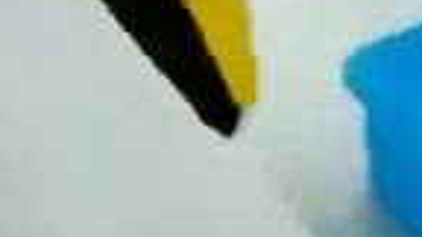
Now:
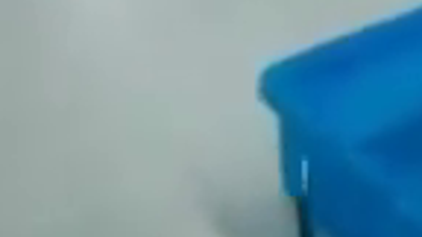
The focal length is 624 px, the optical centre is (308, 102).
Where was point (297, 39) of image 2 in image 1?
[394, 14]
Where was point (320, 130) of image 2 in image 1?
[406, 118]
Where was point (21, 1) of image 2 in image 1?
out of view
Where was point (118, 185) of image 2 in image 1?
[205, 164]
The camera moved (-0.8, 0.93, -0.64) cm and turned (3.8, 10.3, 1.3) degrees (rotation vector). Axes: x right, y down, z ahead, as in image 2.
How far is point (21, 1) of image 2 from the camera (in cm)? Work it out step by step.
Same point in image 1: out of view, so can't triangulate
Estimated depth ≈ 36.5 cm
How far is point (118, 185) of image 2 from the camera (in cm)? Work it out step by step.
Same point in image 1: (205, 164)
Lens distortion: too large to triangulate
Estimated depth ≈ 24.2 cm
